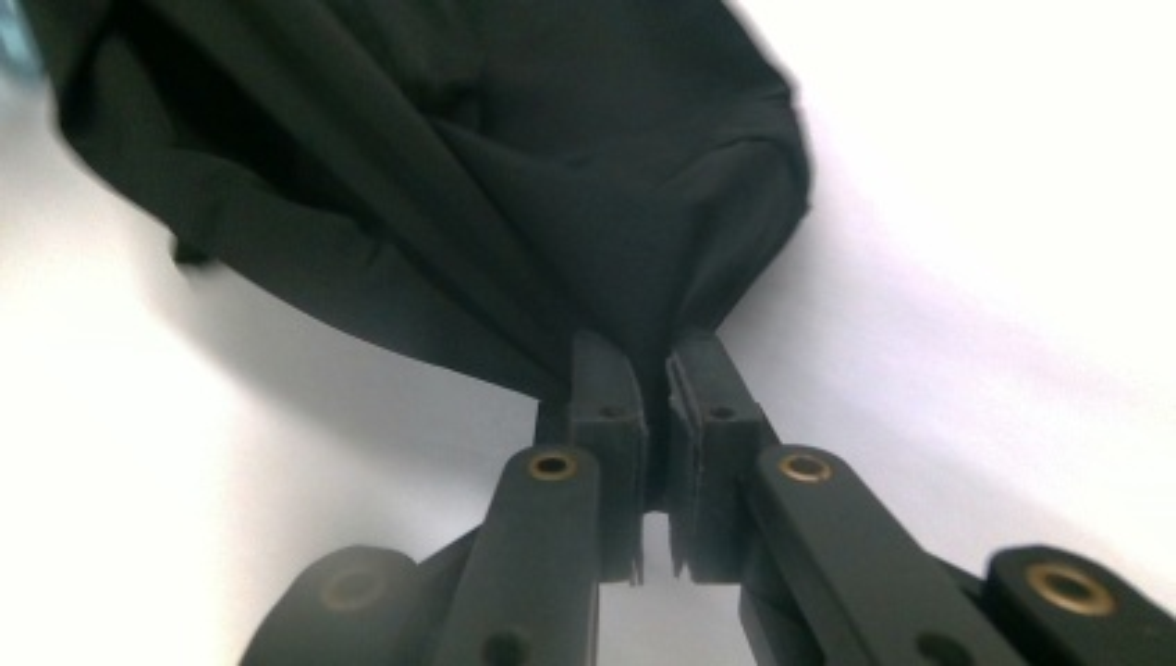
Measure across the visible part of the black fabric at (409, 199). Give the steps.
Real size ≈ 19.3 cm
Edge pixels: (137, 199), (805, 199)
Apparent size = 805 - 137 = 668 px
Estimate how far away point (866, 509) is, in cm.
6.1
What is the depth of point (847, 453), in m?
0.149
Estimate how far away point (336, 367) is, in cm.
19.0
